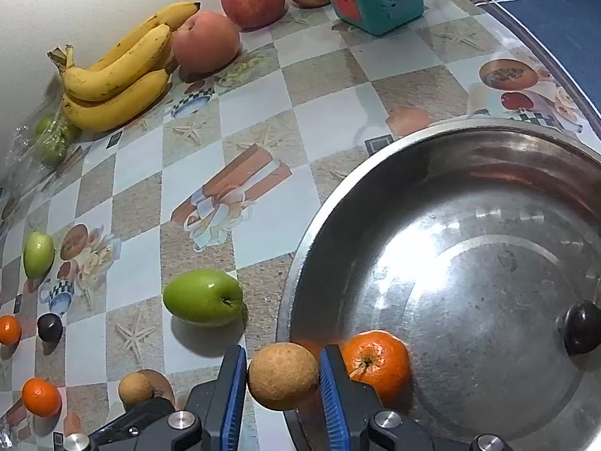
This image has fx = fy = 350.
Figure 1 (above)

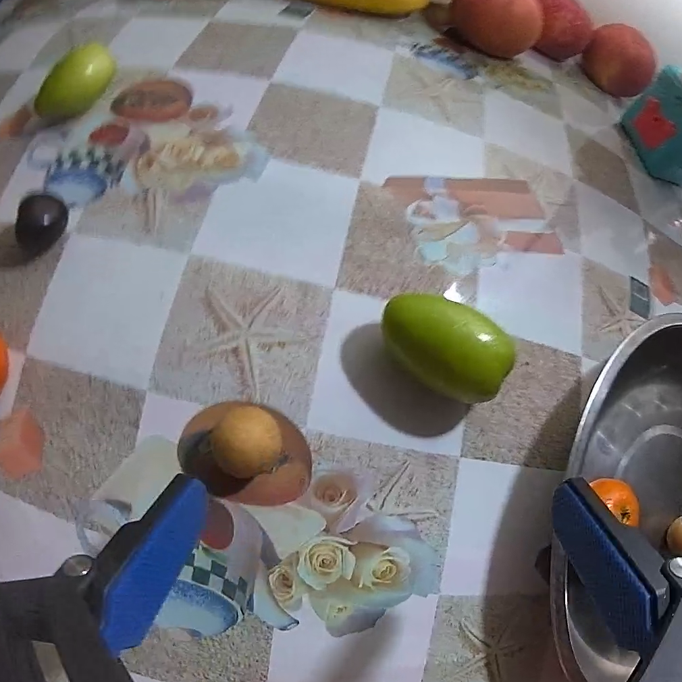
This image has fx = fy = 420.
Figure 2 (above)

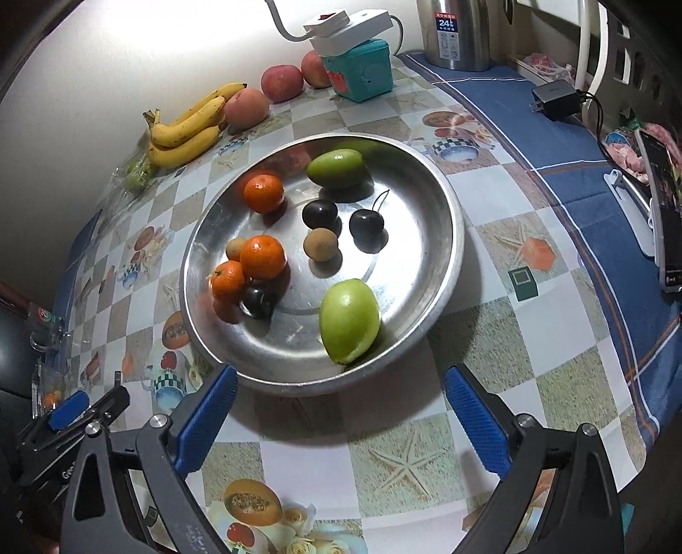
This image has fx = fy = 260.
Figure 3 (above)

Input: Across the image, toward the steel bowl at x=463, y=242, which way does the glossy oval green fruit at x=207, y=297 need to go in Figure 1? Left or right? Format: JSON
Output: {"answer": "right"}
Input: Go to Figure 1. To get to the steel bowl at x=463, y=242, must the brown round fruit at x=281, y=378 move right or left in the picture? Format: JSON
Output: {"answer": "right"}
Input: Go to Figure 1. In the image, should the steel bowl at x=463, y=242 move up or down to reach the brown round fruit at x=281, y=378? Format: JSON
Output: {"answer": "down"}
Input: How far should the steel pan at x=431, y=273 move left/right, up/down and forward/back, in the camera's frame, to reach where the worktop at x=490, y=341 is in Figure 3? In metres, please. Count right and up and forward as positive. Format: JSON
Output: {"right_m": 0.036, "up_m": -0.047, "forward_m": -0.026}
